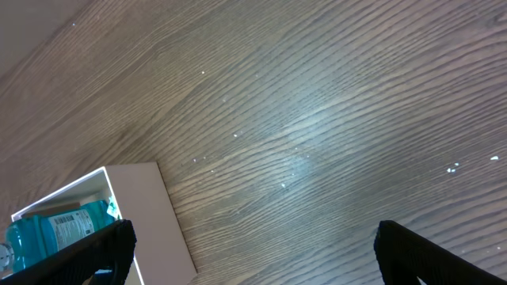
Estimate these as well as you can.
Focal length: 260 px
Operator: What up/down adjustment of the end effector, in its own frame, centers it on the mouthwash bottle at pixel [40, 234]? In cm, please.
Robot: down 17.6
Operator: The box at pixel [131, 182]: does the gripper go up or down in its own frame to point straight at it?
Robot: down
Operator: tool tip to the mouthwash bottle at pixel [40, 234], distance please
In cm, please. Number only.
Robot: 37.0
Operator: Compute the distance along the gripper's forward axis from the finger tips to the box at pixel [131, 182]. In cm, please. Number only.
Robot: 21.7
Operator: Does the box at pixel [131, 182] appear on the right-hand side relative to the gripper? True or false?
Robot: False.
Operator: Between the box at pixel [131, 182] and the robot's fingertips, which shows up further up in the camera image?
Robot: The box at pixel [131, 182].
